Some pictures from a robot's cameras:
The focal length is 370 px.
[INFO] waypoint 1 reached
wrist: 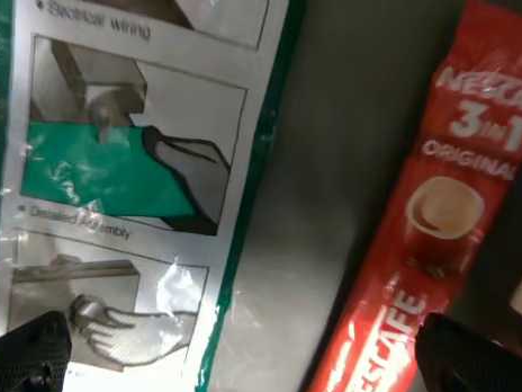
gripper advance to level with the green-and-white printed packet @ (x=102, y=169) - 0.021 metres.
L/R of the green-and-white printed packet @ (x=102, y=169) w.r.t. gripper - Left.
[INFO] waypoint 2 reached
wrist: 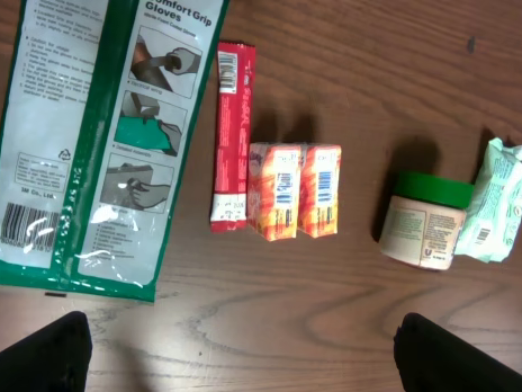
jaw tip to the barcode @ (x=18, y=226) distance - 0.236 metres.
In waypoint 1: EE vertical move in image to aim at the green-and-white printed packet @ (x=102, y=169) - Up.
